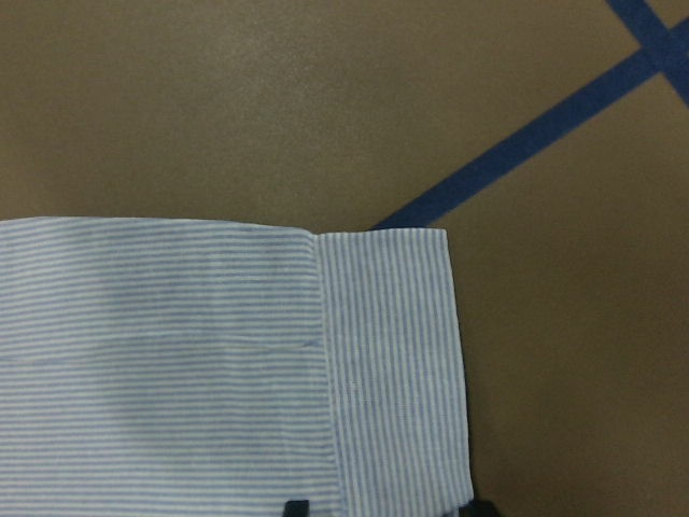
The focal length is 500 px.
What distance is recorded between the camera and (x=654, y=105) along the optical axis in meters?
0.161

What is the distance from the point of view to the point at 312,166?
6.89 inches

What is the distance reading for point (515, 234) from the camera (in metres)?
0.164

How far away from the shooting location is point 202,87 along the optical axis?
18.3cm

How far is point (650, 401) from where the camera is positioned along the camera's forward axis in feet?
0.507

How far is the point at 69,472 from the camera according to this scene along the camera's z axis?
0.177 metres

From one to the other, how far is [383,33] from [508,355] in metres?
0.118

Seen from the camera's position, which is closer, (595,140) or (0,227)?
(595,140)

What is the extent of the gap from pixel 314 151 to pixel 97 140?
8.4 centimetres

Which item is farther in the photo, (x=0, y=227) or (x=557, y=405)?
(x=0, y=227)

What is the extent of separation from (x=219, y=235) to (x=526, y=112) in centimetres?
11.3

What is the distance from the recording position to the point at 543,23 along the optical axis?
0.167 meters

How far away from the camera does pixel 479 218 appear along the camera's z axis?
0.544 ft

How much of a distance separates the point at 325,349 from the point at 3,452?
0.125 metres

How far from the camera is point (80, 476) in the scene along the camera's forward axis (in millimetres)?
176

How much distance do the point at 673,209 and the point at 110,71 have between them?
20.3 cm

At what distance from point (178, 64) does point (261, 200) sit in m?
0.062

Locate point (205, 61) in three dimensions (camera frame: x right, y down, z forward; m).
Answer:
(-0.052, -0.072, 0.183)

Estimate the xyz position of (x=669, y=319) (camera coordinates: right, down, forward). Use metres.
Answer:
(0.101, 0.020, 0.156)

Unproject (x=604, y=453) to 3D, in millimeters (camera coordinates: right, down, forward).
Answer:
(81, 62, 155)
